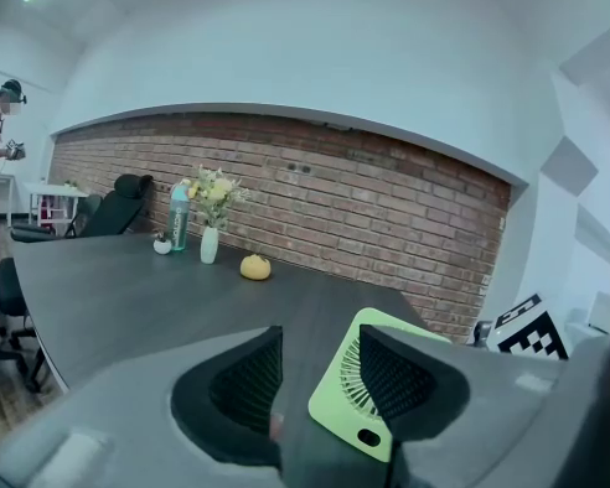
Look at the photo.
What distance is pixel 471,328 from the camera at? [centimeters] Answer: Its depth is about 76 centimeters.
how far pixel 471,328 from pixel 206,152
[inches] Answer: They're about 70 inches apart.
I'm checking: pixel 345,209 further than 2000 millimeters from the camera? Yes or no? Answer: No.
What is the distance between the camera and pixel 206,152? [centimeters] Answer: I'd say 94 centimeters.
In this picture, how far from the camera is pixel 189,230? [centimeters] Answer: I'd estimate 100 centimeters.
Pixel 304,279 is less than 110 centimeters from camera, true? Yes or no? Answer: Yes.
